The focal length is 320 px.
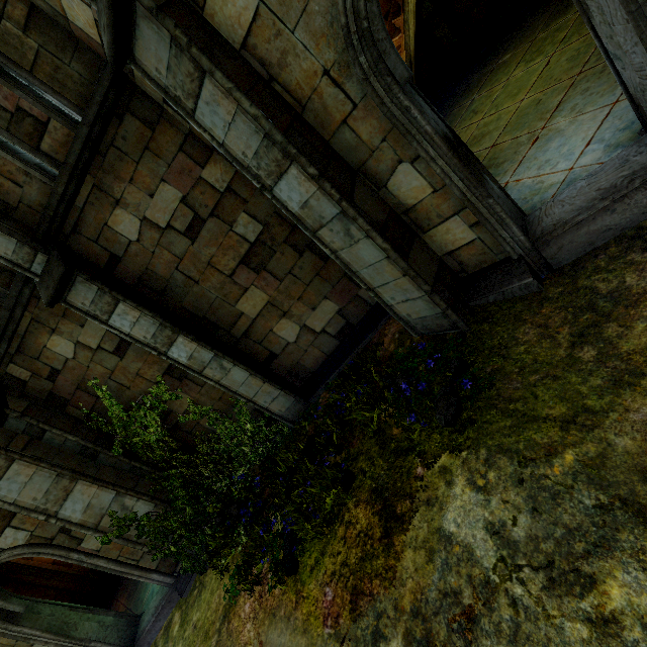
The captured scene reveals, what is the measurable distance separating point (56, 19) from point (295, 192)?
13.9 feet

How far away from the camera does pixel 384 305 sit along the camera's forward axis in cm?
505

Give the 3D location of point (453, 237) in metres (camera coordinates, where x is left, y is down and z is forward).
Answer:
(-1.77, -1.18, 4.41)

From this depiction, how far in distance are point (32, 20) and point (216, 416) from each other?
23.4ft

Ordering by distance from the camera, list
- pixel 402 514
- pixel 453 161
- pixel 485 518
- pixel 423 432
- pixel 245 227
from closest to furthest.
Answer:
pixel 485 518, pixel 453 161, pixel 402 514, pixel 423 432, pixel 245 227

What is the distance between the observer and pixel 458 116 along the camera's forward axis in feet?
29.3

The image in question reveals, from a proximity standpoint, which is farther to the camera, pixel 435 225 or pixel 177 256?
pixel 177 256

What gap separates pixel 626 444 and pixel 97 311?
7378 millimetres

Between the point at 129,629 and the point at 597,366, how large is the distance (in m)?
11.1

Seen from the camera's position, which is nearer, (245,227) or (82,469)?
(245,227)

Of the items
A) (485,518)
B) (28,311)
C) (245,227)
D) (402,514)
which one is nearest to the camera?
(485,518)

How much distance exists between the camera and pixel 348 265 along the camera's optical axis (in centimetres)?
472

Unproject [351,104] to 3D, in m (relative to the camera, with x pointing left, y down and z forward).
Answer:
(-0.31, -2.40, 3.55)

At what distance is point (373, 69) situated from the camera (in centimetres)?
322

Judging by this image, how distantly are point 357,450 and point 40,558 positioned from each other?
554 inches

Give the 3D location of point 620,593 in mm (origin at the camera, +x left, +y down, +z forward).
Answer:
(-2082, 1897, 2270)

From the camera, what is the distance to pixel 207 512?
736 centimetres

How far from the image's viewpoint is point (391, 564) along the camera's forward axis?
365 cm

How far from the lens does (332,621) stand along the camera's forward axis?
3.89m

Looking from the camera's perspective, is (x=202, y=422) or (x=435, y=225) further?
(x=202, y=422)

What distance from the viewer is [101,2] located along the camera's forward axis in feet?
10.3

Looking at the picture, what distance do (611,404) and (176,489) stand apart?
808 centimetres

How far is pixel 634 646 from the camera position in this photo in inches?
82.9
